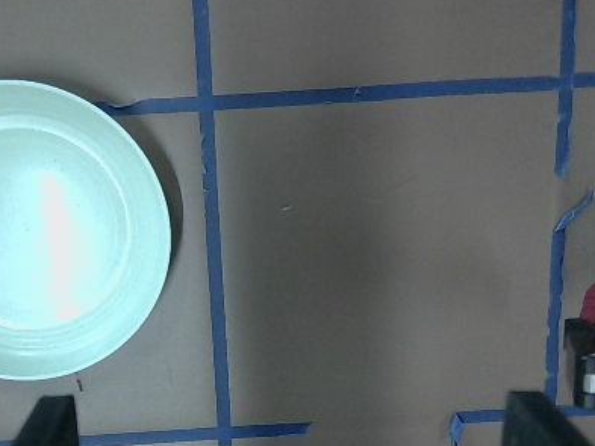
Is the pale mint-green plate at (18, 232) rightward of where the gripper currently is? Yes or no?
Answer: No.
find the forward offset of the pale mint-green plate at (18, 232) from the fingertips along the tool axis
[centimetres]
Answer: Close to 31.6 cm.
